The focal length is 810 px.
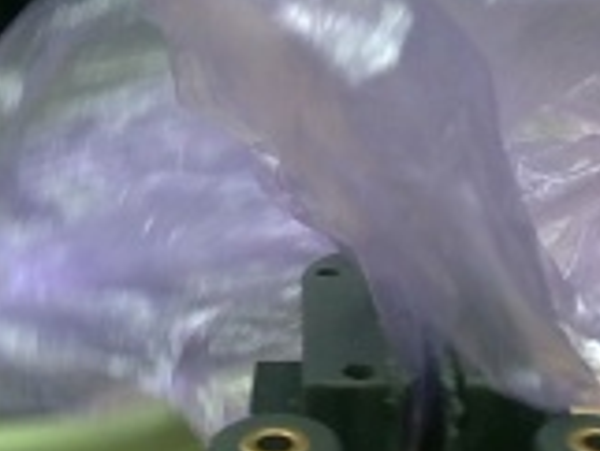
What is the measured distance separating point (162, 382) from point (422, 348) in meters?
0.058

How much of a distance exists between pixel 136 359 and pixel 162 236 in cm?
2.6

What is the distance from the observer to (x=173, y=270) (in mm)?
149

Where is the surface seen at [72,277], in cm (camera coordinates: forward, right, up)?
(15.7, -4.4, -1.0)

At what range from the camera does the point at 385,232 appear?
8.7 cm

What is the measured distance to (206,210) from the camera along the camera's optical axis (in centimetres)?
15.5

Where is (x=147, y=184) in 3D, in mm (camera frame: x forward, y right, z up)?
(165, -30, 8)

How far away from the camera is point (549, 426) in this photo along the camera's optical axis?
0.076 m

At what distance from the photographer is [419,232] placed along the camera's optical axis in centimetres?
8.4

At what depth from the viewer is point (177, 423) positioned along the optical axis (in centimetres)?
12.3

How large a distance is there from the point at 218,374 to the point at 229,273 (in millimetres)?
23

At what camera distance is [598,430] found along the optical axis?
0.246ft

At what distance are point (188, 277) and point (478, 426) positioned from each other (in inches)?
3.04

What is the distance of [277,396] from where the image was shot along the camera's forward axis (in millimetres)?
89

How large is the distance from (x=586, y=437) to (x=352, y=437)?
0.023 meters

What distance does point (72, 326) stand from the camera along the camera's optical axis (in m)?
0.150

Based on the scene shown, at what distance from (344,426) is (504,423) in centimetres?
1.6

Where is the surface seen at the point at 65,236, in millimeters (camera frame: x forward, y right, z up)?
(164, -47, -3)
